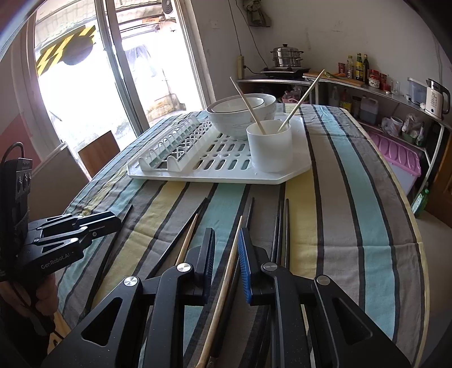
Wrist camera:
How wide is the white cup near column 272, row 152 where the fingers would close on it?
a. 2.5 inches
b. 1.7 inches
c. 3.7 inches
a.
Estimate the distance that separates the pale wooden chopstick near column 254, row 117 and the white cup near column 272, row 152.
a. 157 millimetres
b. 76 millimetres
b.
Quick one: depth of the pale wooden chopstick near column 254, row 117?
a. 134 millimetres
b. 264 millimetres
b.
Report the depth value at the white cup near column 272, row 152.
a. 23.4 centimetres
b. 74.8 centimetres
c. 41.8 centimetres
a.
